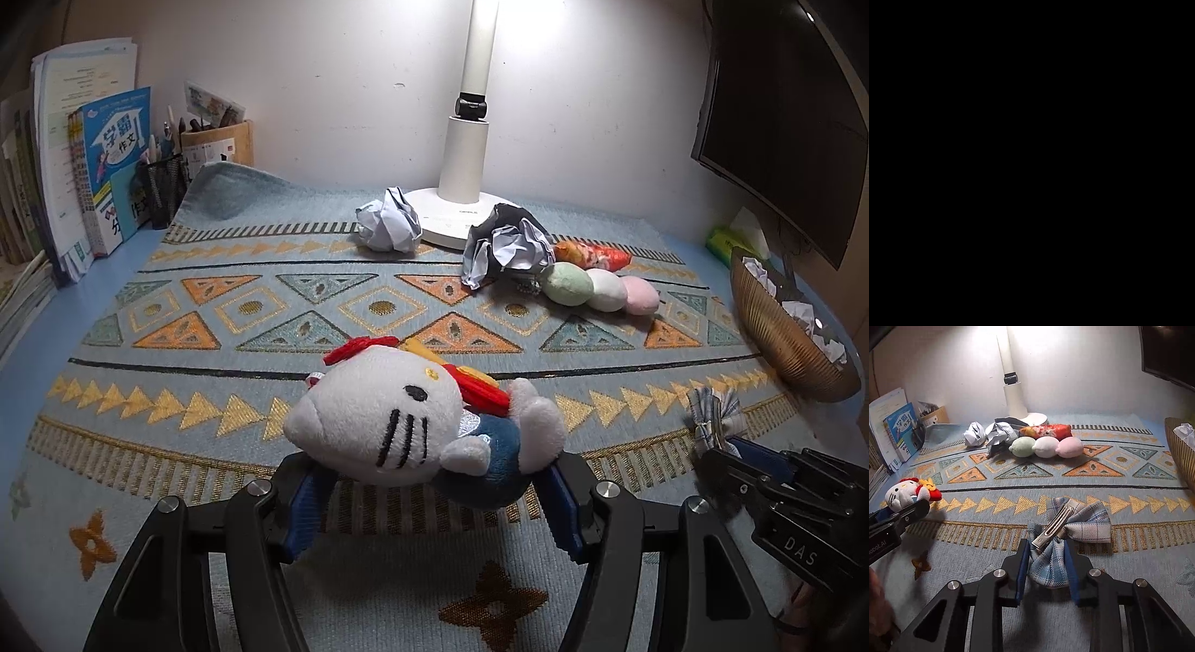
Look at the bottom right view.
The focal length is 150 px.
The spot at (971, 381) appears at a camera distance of 37.1 centimeters.
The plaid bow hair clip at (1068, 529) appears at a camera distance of 12.2 centimeters.
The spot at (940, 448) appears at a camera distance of 40.6 centimeters.
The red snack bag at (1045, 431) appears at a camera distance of 23.8 centimeters.
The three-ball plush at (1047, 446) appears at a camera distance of 21.7 centimeters.
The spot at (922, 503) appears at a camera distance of 14.1 centimeters.
